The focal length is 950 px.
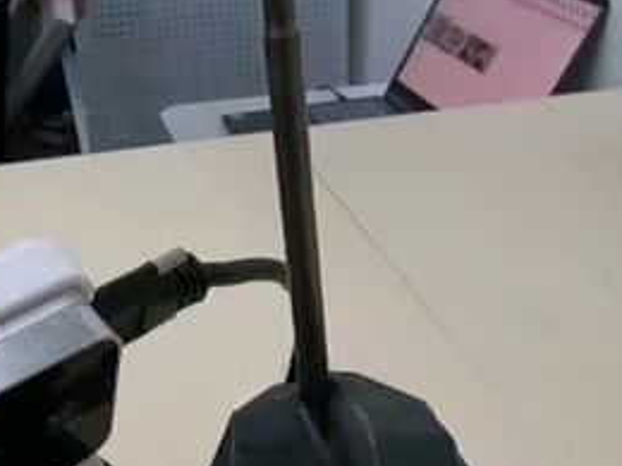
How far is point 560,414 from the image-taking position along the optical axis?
467mm

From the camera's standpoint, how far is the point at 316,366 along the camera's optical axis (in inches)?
3.65

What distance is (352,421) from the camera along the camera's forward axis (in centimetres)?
7.9

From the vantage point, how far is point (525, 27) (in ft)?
3.60

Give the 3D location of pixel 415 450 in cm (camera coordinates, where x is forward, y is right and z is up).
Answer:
(7.6, 0.8, -1.8)

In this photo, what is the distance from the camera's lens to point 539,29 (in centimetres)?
107.5

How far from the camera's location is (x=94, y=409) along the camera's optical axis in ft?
0.60

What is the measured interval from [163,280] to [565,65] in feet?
2.94

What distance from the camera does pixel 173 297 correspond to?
201 mm

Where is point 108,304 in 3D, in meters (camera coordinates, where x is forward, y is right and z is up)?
(0.186, -0.041, -0.015)

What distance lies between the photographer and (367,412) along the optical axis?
0.08 meters

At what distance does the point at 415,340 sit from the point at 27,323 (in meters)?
0.38

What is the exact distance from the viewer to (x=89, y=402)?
178 mm

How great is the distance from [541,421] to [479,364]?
54 mm

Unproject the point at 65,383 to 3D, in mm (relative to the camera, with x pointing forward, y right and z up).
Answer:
(167, -45, -28)

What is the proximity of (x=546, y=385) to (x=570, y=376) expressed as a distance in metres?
0.02
